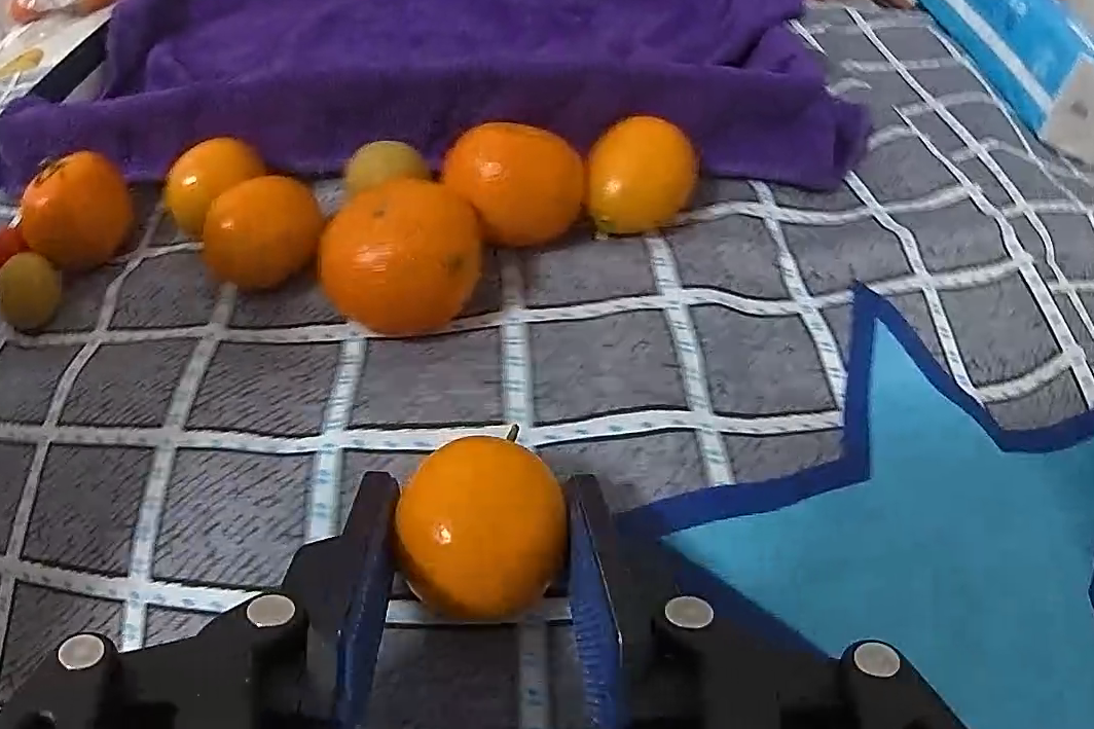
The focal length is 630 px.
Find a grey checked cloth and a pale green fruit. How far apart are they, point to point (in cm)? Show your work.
Grey checked cloth: pixel (222, 454), depth ≈ 13.9 cm
Pale green fruit: pixel (387, 167), depth ≈ 17.7 cm
Offset across the image ≈ 8.4 cm
Depth offset = 17.7 - 13.9 = 3.8 cm
Total distance = √(offset across the image² + depth offset²) = √(8.4² + 3.8²) = 9.2 cm
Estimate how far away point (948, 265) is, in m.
0.159
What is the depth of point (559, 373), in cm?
15.0
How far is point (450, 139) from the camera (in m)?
0.196
